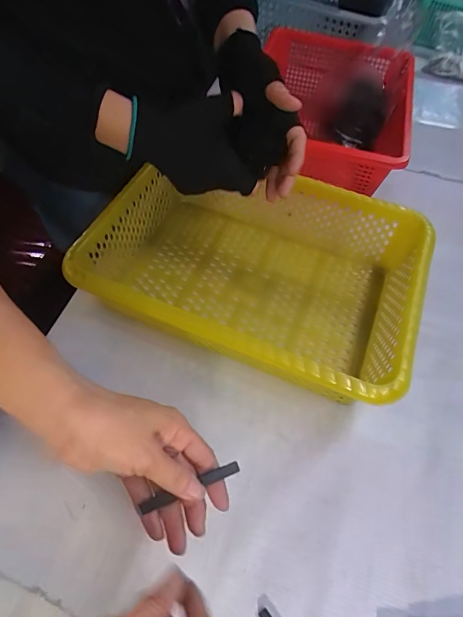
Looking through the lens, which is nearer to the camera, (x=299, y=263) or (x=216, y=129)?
(x=216, y=129)

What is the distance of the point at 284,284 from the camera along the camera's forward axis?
0.507 meters

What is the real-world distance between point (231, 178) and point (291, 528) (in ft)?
1.093

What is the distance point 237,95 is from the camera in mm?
391

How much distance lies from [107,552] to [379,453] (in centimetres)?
26.6

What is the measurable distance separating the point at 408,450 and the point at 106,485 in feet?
0.964

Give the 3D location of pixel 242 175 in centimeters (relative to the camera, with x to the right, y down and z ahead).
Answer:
(1.0, -13.2, 40.2)

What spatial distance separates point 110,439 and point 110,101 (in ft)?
0.948

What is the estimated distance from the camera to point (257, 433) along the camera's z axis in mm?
408

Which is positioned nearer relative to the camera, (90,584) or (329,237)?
(90,584)

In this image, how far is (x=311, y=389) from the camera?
0.428 metres

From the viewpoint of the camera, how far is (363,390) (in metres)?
0.350

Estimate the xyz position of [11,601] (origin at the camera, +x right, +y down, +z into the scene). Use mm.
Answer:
(-178, 237, 328)

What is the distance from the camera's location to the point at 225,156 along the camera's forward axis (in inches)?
15.60

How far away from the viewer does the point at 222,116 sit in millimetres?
384

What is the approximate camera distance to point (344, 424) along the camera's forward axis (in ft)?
1.353

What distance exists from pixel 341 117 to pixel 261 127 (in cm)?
32.5

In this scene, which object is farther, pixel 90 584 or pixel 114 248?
pixel 114 248

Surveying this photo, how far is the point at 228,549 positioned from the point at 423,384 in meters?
0.264

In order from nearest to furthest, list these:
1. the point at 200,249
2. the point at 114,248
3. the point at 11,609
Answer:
the point at 11,609 → the point at 114,248 → the point at 200,249

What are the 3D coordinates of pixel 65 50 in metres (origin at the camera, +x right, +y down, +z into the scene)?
(-0.150, -0.234, 0.368)

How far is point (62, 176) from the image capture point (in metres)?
0.483

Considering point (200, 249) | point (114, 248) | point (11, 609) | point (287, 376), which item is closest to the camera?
point (11, 609)
